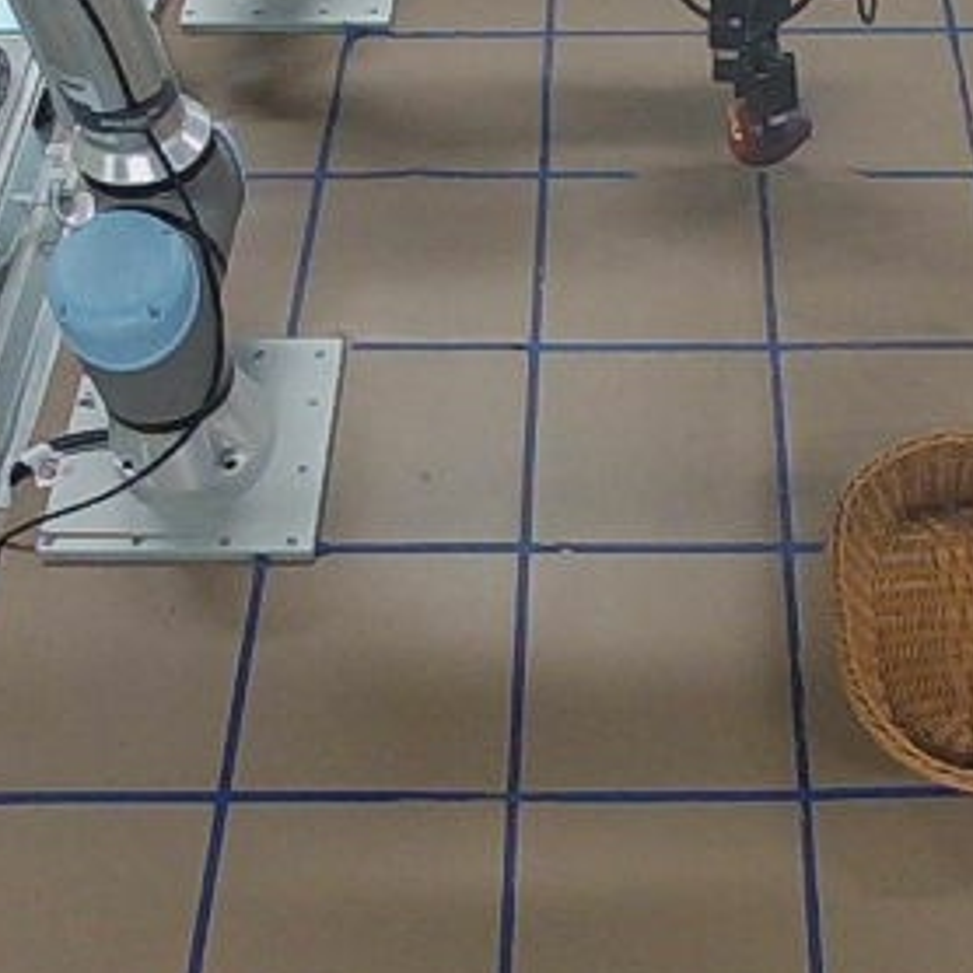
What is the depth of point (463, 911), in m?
1.018
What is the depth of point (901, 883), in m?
1.027
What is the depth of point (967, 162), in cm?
142.9
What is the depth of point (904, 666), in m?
1.105
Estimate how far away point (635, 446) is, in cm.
123.9
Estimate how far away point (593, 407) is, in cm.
126.5
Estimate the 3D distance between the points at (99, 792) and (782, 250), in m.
0.851
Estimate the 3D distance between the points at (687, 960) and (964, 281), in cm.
76.2
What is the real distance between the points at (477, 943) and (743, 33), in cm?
69.8
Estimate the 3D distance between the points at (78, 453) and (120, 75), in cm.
37.4
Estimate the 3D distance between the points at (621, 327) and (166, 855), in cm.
66.4
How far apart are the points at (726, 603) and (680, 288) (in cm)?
38.0
